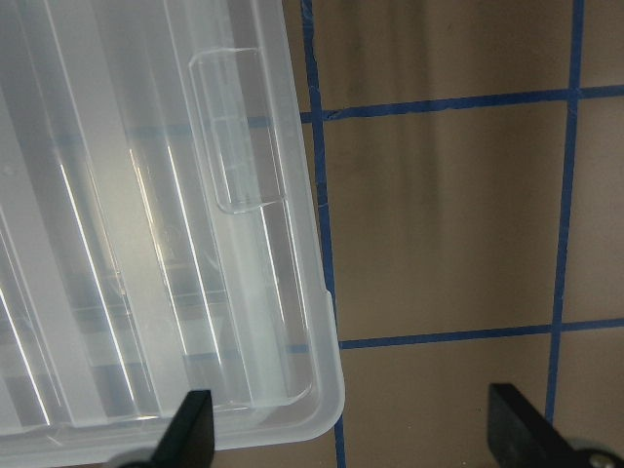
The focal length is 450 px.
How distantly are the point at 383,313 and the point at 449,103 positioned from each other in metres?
0.219

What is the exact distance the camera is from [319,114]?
0.419m

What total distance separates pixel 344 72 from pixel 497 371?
0.359m

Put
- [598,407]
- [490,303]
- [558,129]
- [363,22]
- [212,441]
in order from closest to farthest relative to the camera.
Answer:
1. [212,441]
2. [363,22]
3. [558,129]
4. [490,303]
5. [598,407]

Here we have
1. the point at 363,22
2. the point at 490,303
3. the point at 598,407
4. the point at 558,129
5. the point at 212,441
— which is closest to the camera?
the point at 212,441

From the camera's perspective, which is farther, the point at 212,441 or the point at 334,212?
the point at 334,212

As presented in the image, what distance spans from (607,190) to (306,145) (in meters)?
0.298

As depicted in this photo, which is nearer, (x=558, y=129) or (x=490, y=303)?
(x=558, y=129)

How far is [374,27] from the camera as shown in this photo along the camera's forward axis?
398mm

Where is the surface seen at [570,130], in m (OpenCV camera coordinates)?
(0.242, -0.099, 0.425)

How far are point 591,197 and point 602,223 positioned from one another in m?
0.031

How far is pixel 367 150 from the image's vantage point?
1.409 ft

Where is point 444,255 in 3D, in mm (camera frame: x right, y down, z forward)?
(133, 21, 461)

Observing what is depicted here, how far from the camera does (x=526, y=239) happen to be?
1.497 feet

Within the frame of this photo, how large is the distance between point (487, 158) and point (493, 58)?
89mm

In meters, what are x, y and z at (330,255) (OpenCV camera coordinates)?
(0.017, 0.021, 0.461)

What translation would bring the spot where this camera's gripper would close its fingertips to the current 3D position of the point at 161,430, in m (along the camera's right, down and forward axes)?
(-0.140, 0.106, 0.220)

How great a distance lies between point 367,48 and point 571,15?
0.597ft

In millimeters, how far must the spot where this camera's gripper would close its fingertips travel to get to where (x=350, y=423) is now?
395

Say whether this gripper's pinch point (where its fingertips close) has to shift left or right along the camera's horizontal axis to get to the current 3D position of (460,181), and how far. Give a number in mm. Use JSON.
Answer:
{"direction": "right", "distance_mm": 131}

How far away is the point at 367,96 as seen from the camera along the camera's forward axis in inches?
16.33

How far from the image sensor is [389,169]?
43.5 cm

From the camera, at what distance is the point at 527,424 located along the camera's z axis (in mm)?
119

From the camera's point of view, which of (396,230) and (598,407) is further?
(598,407)

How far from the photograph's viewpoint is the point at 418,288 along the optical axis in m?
0.471

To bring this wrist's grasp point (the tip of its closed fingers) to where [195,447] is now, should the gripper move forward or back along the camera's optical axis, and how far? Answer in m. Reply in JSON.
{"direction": "back", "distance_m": 0.036}

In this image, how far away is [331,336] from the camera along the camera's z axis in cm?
30.2
